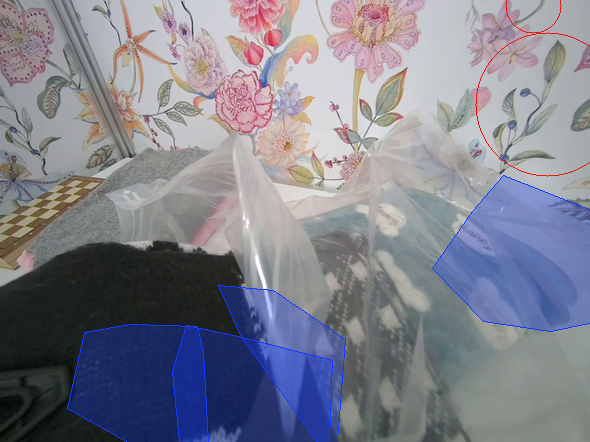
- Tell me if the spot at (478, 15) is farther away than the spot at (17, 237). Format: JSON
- {"answer": false}
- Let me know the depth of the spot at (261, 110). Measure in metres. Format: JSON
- {"answer_m": 0.561}
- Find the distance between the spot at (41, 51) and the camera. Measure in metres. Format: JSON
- {"answer_m": 0.553}
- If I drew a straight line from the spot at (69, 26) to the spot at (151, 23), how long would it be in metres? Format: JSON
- {"answer_m": 0.246}
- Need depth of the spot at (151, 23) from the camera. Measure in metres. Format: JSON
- {"answer_m": 0.529}
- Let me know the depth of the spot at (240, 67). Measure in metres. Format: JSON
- {"answer_m": 0.524}
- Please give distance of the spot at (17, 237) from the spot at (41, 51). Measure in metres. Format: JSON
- {"answer_m": 0.433}
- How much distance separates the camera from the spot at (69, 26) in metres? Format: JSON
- {"answer_m": 0.577}
